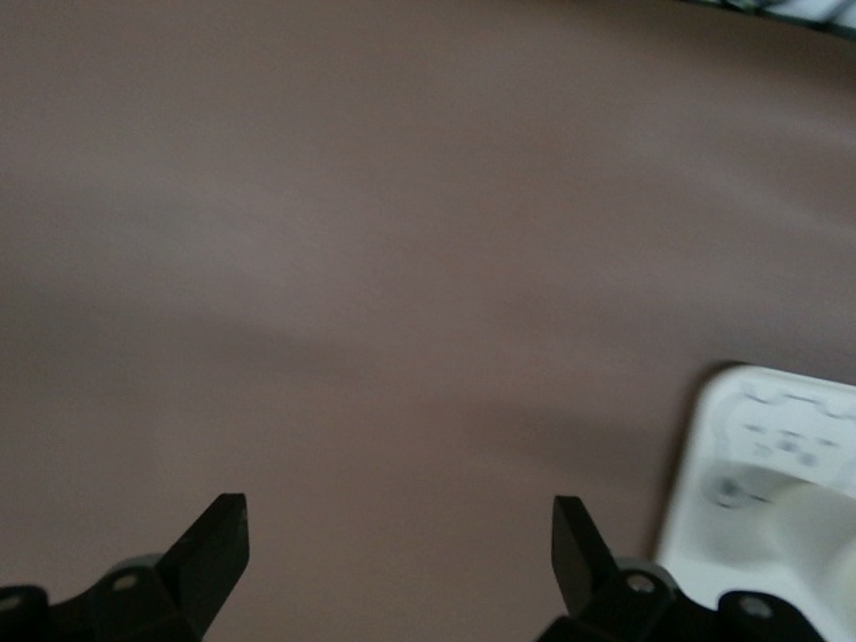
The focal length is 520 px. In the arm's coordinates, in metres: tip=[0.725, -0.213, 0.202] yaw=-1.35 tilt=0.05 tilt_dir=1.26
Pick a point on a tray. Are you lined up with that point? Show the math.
Tray: pixel (768, 468)
Spot straight below the gripper: (432, 395)
Offset right in the image ≈ 0.234 m
Offset up in the image ≈ -0.054 m
Image right, in the arm's axes = (cos(yaw), sin(yaw)) = (cos(-1.35), sin(-1.35)) = (0.219, -0.976)
Image up, in the arm's axes = (-sin(yaw), cos(yaw)) = (0.976, 0.219)
Move = offset right · image right + offset up · image up = 0.234 · (0.219, -0.976) + (-0.054) · (0.976, 0.219) = (-0.001, -0.240) m
Target = tip + move = (0.725, -0.213) + (-0.001, -0.240) = (0.724, -0.453) m
Distance to move = √((-0.001)² + (-0.240)²) = 0.240 m
Lined up (within 0.02 m)? 0.240 ≥ 0.02, so no
